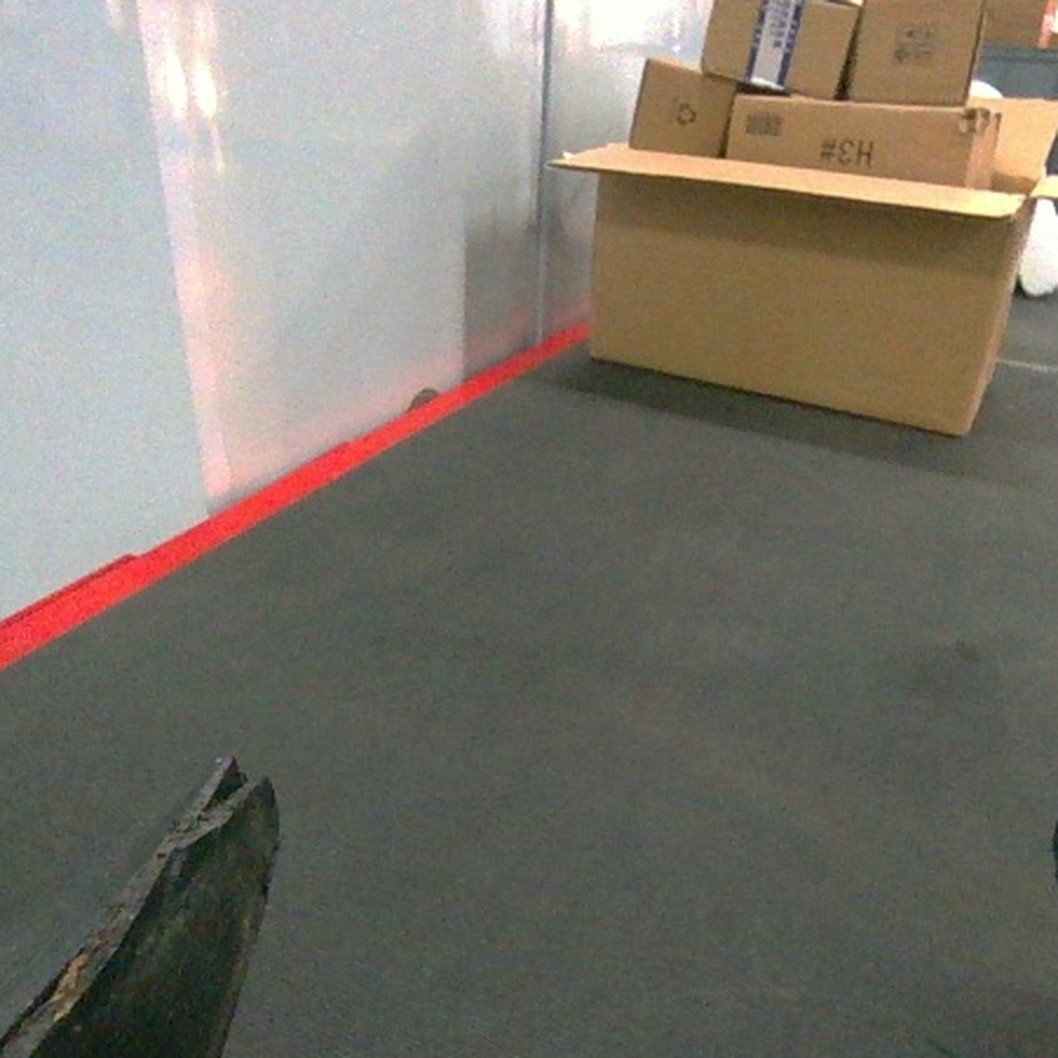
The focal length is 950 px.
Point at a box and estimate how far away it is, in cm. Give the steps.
Pixel: (916, 45)
Edges: (855, 52), (977, 52)
Size in the image = 977 - 855 = 122 px
True size ≈ 12.1 cm
Distance from the camera = focal length × true size / size in the image = 950 × 12.1 / 122 = 94.2 cm
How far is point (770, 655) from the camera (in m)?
0.636
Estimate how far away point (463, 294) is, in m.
1.078
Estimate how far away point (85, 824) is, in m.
0.471
